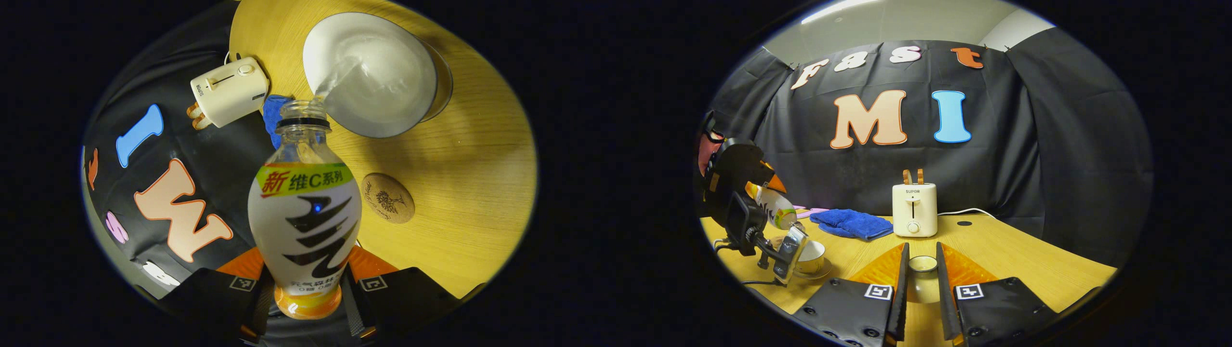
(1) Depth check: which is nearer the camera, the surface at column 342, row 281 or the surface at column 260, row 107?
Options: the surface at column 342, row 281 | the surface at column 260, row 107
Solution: the surface at column 342, row 281
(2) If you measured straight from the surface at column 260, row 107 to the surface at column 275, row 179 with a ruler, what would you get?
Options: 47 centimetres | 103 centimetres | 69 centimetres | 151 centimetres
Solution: 47 centimetres
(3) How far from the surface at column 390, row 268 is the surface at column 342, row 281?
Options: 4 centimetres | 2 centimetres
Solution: 4 centimetres
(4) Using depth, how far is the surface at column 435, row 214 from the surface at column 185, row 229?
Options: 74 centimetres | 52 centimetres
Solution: 74 centimetres
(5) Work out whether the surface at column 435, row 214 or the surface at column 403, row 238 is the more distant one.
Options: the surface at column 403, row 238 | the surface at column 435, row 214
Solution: the surface at column 403, row 238
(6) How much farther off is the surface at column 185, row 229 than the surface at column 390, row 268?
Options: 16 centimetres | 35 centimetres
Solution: 35 centimetres
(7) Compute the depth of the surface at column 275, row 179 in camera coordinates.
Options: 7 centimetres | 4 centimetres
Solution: 7 centimetres
